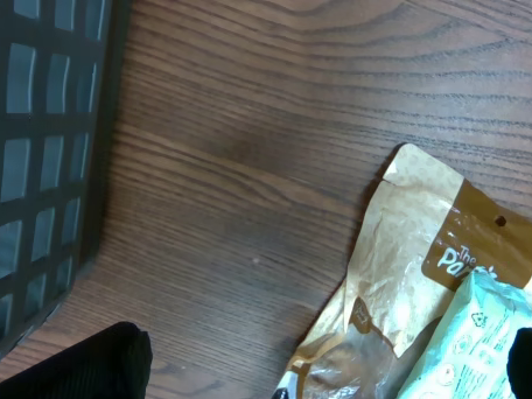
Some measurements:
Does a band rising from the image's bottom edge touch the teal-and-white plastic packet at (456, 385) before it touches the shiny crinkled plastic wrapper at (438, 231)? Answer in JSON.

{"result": "yes"}

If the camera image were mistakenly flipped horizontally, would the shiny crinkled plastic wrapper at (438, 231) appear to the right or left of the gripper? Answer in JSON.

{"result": "left"}

